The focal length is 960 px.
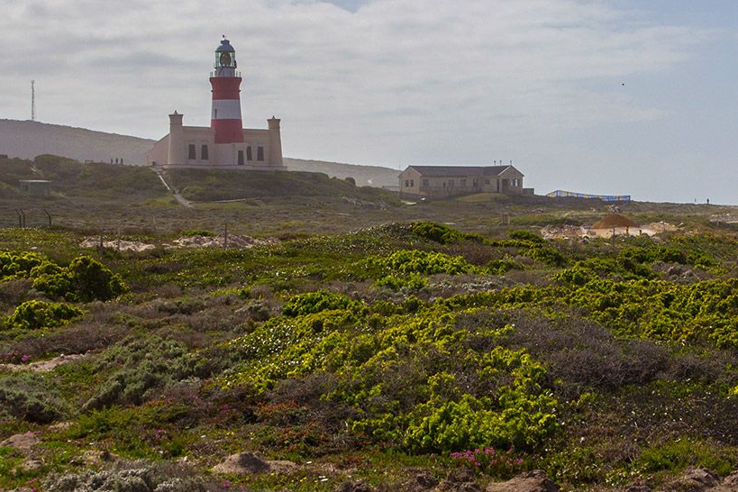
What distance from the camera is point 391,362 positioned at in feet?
49.7

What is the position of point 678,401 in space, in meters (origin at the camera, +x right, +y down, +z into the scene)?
(4.40, 2.22, 13.45)

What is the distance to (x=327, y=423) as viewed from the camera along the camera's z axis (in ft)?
45.6

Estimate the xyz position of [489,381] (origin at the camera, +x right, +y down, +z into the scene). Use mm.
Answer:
(1808, 2038, 14222)

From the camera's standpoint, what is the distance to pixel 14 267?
94.5 ft

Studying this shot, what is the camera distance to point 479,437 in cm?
1283

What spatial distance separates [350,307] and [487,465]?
8.14 metres

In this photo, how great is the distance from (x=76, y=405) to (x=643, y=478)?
8965 mm

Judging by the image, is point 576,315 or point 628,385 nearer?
point 628,385

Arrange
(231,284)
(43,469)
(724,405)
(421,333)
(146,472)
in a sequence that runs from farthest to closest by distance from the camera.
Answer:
(231,284) → (421,333) → (724,405) → (43,469) → (146,472)

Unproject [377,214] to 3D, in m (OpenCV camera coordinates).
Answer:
(0.70, -2.42, 77.48)

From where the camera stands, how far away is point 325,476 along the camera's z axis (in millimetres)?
11702

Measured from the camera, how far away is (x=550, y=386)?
13926mm

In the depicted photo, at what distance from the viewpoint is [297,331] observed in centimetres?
1860

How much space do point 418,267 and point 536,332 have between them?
1195cm

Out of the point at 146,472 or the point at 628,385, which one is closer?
the point at 146,472

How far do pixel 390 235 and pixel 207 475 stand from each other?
26.2m

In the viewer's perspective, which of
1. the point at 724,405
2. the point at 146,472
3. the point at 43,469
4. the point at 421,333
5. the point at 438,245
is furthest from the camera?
the point at 438,245

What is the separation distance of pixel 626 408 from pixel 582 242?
27622 mm

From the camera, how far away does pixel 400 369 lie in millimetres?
14820

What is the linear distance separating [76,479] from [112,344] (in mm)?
11090

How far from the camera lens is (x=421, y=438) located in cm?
1301

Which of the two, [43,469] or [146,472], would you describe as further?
[43,469]
